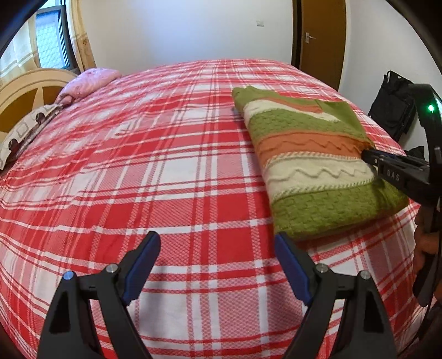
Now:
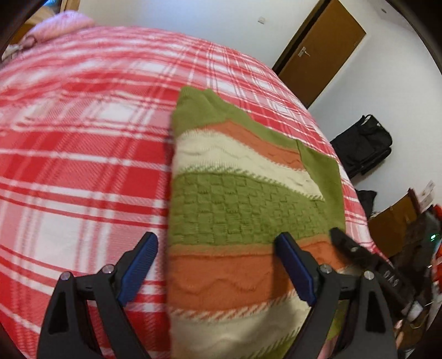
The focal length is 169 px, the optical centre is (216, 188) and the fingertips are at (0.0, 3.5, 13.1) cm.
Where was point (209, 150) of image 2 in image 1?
[262, 105]
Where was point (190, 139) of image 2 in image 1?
[250, 105]
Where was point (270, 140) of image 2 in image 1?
[297, 103]
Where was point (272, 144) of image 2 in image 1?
[299, 105]
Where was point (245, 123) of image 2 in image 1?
[277, 97]
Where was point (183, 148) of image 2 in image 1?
[247, 109]
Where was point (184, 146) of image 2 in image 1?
[248, 108]
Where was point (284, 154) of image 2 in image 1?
[309, 108]
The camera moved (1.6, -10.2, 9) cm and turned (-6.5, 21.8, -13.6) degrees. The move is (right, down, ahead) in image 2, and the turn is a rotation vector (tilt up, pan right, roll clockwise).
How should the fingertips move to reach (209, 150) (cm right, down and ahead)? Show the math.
In image 1: (262, 105)
Lens distortion: too large to triangulate
Depth by eye ≈ 12.2 cm
Right of the camera = (x - centre x) · depth / focal length = (209 - 216) · 12.2 / 169 = -0.5 cm
Down from the camera = (y - centre y) · depth / focal length = (150 - 188) · 12.2 / 169 = -2.7 cm
Offset = (right, down, depth) - fingertips = (-0.5, -2.7, 12.2) - (0.0, 3.5, 13.1) = (-0.5, -6.2, -0.9) cm
Between the fingers? no
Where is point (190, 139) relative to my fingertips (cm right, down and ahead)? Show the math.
In image 1: (250, 105)
Lens distortion: too large to triangulate
Depth by eye ≈ 12.8 cm
Right of the camera ≈ -2.0 cm
Down from the camera ≈ -3.9 cm
Offset = (right, down, depth) - fingertips = (-2.0, -3.9, 12.8) - (0.0, 3.5, 13.1) = (-2.0, -7.4, -0.3) cm
Between the fingers? no
